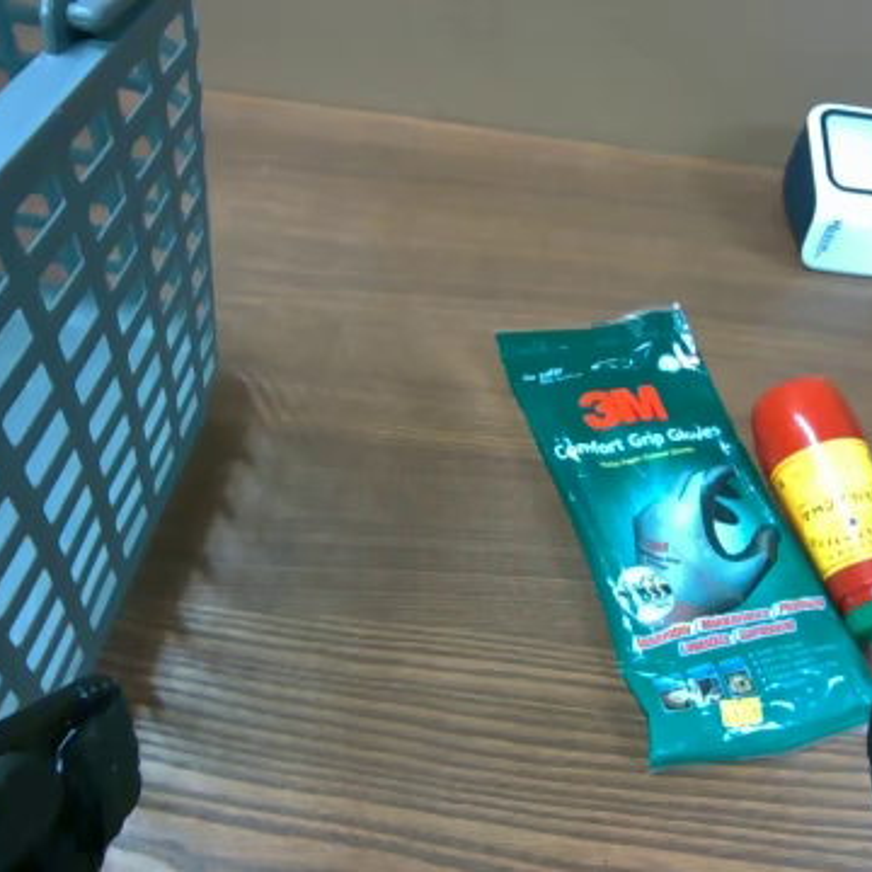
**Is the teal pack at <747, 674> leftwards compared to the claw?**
no

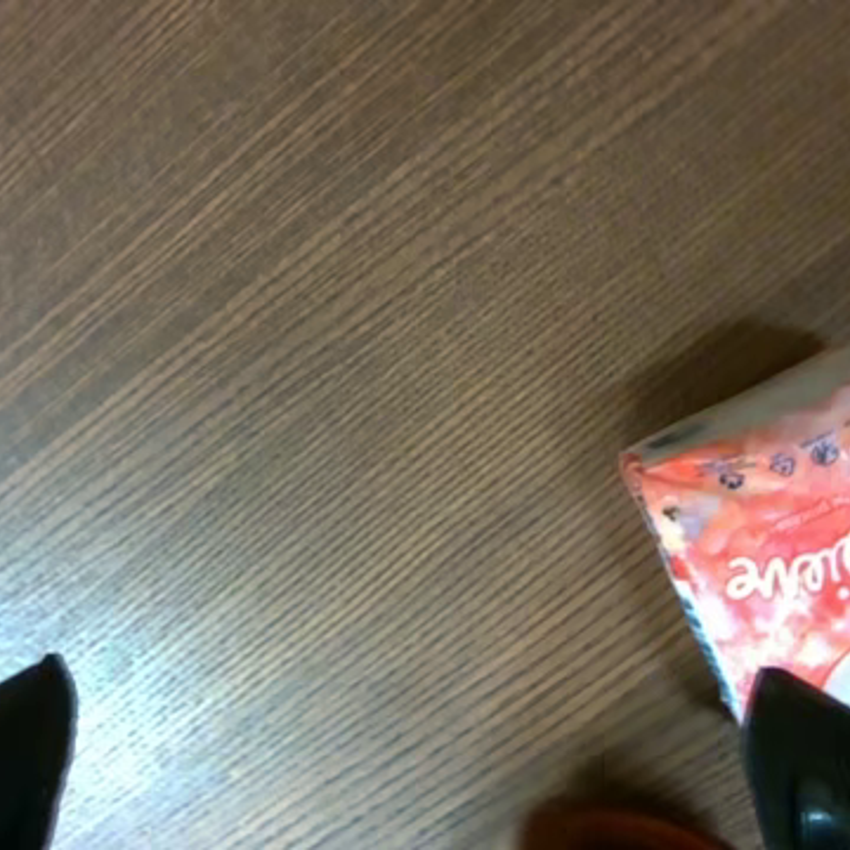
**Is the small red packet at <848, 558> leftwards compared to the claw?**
no

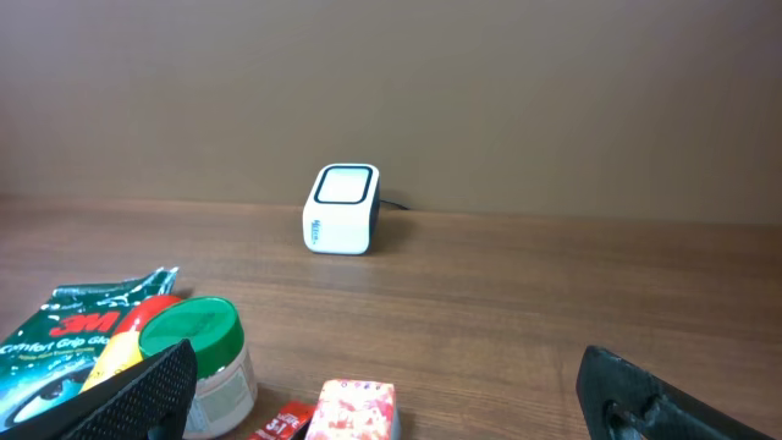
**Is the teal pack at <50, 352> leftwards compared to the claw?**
yes

